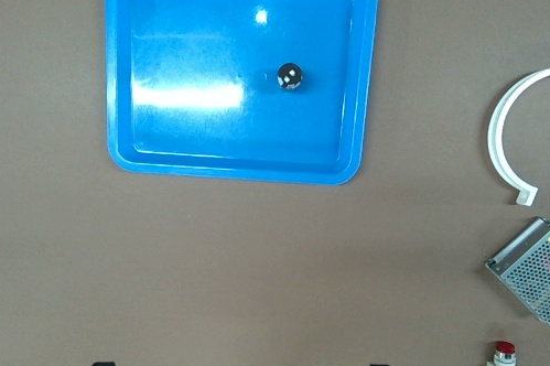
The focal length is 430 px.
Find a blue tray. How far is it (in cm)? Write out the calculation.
Position in the image: (203, 29)
Edges: (107, 60), (369, 76)
Size in the image = sqrt((369 - 107)^2 + (76 - 60)^2) = 262 px
Actual size: about 33.2 cm
Depth = focal length * actual size / size in the image = 430 * 33.2 / 262 = 54.5 cm
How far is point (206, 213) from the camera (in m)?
0.603
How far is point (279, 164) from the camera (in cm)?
57.8
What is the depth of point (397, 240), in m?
0.604
